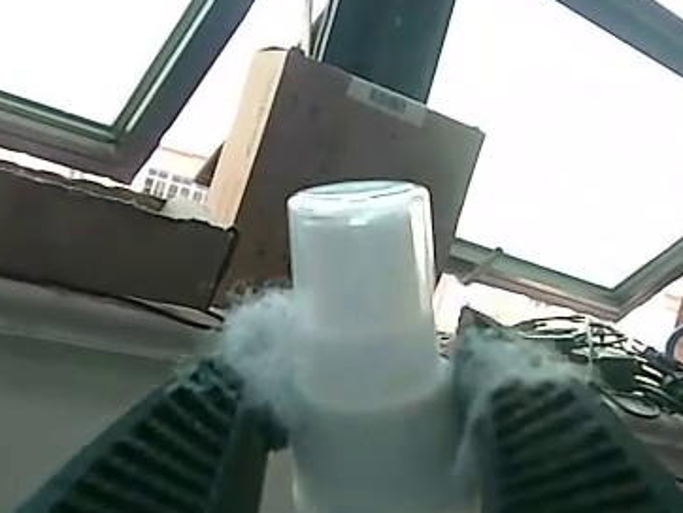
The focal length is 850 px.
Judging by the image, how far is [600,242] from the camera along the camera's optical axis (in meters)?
1.530

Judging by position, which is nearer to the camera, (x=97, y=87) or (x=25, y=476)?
(x=25, y=476)

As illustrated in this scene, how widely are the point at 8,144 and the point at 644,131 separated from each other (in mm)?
887

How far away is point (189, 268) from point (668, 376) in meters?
0.611

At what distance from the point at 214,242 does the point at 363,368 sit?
1.275 feet

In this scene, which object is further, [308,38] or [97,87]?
[97,87]

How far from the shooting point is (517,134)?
1.244 meters

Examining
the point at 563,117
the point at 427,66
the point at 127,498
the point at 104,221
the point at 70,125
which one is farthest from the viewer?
the point at 563,117

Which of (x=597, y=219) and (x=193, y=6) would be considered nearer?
(x=193, y=6)

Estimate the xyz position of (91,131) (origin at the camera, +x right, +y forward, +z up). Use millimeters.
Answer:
(-306, 1037, 154)

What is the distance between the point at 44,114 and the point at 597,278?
1067 millimetres

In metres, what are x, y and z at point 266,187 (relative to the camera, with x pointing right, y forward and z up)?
(-0.052, 0.592, 0.048)

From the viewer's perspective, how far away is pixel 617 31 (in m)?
1.038

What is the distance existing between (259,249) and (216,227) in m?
0.106

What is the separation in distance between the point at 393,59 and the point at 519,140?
53.8 centimetres

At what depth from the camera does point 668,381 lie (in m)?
0.905

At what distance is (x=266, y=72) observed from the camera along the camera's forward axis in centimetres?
60.3

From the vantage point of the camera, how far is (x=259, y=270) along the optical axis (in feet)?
1.983

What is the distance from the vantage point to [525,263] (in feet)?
4.973

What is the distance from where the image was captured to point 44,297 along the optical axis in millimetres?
468

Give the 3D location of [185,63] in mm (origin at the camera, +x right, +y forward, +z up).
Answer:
(-172, 931, 214)

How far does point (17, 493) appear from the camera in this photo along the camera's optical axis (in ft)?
1.627

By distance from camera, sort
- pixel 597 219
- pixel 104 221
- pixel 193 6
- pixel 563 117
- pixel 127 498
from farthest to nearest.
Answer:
pixel 597 219 → pixel 563 117 → pixel 193 6 → pixel 104 221 → pixel 127 498
